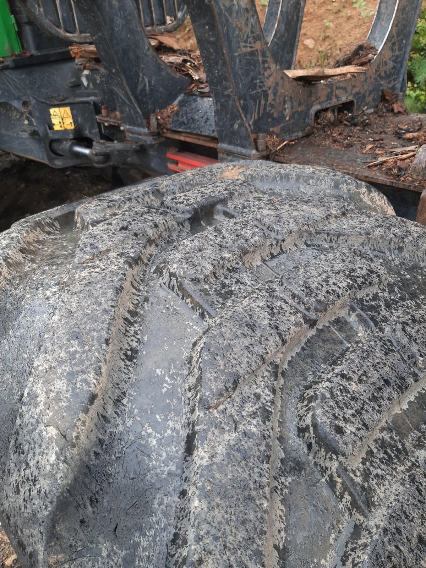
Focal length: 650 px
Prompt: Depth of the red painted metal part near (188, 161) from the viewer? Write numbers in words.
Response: two hundred forty-nine centimetres

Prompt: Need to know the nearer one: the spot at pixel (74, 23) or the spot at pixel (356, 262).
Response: the spot at pixel (356, 262)

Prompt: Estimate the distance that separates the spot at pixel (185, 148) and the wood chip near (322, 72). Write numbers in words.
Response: sixty-two centimetres

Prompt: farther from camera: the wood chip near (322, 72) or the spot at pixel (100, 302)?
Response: the wood chip near (322, 72)

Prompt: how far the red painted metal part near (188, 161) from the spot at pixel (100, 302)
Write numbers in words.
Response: one hundred twenty-six centimetres

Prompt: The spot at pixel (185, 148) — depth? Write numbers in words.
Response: two hundred fifty-eight centimetres

